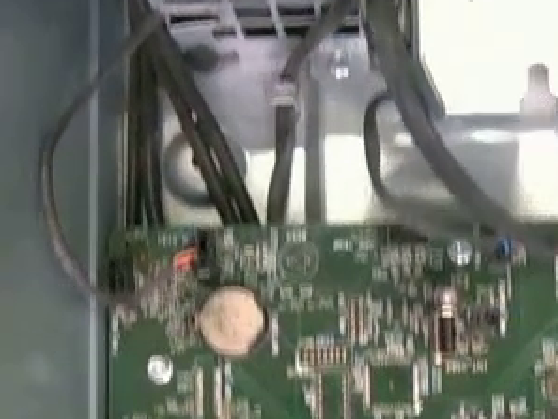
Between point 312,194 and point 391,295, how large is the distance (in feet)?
0.151

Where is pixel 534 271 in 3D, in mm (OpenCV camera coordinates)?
(79, 19, 224)

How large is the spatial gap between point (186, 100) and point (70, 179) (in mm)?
50

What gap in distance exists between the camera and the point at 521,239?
0.201 meters

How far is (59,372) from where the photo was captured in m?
0.208

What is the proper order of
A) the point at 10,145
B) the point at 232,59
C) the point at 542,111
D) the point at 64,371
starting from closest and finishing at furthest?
the point at 542,111 < the point at 10,145 < the point at 64,371 < the point at 232,59

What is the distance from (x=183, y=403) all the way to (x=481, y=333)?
9.5 cm

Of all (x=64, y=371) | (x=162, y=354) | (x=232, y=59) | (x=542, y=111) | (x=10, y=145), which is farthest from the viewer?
(x=232, y=59)

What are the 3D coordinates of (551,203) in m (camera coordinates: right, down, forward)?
(0.090, -0.002, 0.240)

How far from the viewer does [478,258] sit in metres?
0.227

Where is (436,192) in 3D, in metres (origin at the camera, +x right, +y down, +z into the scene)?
(0.052, -0.006, 0.245)

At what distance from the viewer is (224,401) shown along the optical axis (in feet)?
0.753

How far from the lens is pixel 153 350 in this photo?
235mm

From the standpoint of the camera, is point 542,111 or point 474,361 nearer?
point 542,111

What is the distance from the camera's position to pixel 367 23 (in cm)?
17.8

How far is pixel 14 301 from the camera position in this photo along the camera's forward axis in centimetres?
18.6

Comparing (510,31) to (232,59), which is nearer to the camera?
(510,31)

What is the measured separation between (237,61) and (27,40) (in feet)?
0.262

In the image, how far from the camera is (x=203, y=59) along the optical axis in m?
0.265

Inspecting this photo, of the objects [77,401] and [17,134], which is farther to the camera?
[77,401]

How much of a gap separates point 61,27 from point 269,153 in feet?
0.243

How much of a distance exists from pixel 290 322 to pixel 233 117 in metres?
0.075

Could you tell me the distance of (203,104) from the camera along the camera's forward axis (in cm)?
25.5
